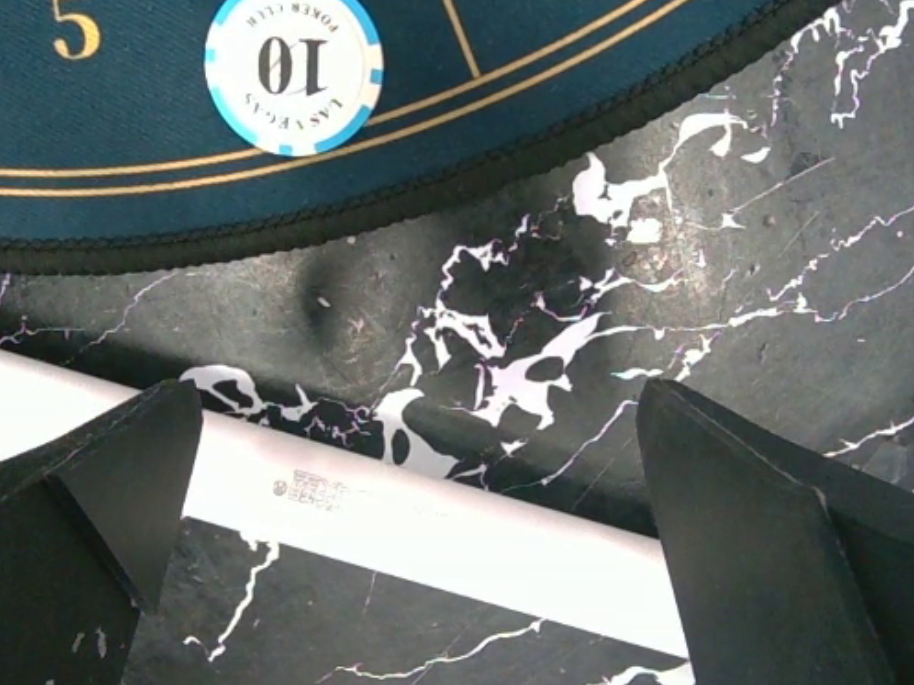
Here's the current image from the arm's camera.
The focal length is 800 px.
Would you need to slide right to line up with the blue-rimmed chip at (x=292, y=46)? nope
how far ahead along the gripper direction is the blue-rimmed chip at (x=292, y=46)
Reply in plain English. Measured along the approach axis, the fingertips are short of the blue-rimmed chip at (x=292, y=46) by 7.6 centimeters.
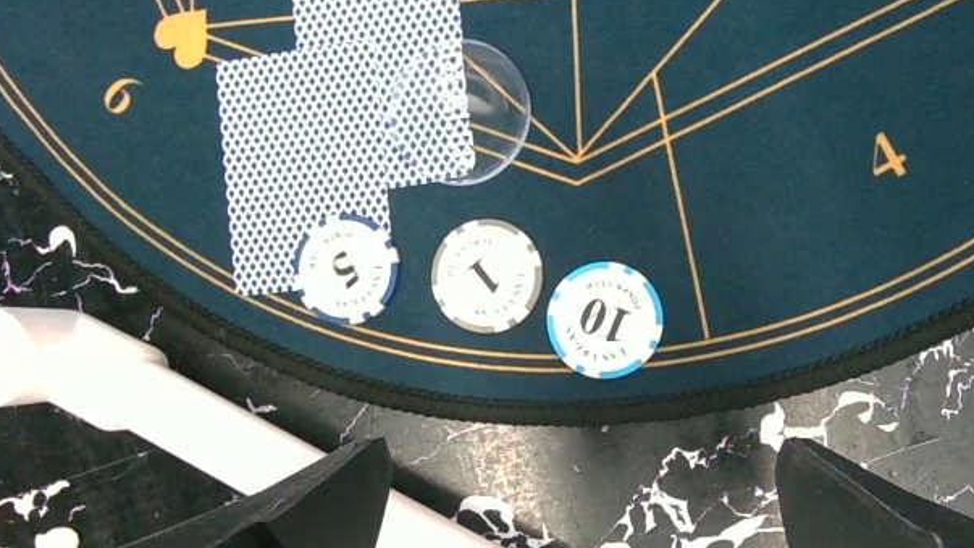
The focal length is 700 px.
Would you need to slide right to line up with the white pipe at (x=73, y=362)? nope
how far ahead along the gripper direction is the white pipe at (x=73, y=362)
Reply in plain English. Measured along the approach axis, the fingertips are short of the white pipe at (x=73, y=362) by 7.4 centimeters.
